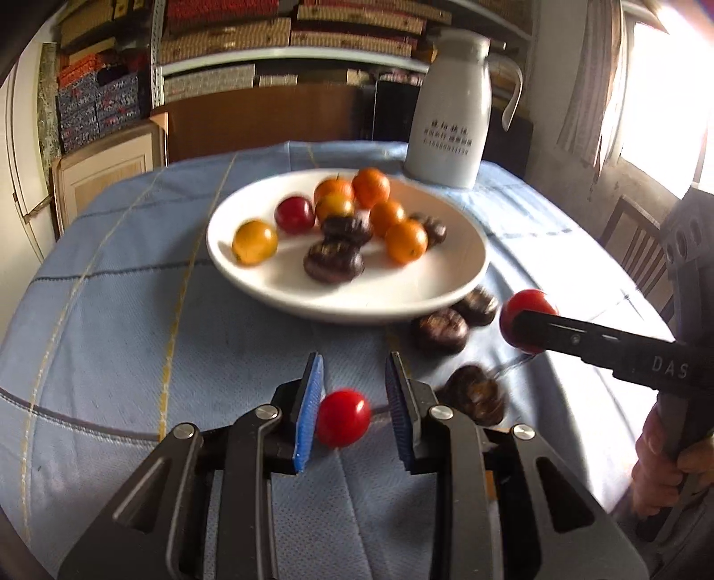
How far does the camera sit from the white jug at (x=450, y=111)? Report lengths in inches. -> 13.8 inches
please estimate depth for the small red tomato at (x=343, y=417)
Report lengths in inches. -> 4.6 inches
The small red tomato at (x=343, y=417) is how far from the surface at (x=131, y=409)? Report lengths in inches. -> 5.5 inches
distance from the surface at (x=335, y=430) to the plate at (x=401, y=290)? Report lengths in inches. -> 4.9 inches
how far is it the white jug at (x=450, y=111) to the surface at (x=288, y=206)
Report lengths in inches. -> 12.7 inches
nearer the camera? the surface at (x=156, y=377) or the plate at (x=401, y=290) -> the surface at (x=156, y=377)
how far away is the surface at (x=335, y=430) from the camera in this shot
Report lengths in inches. -> 4.6 inches
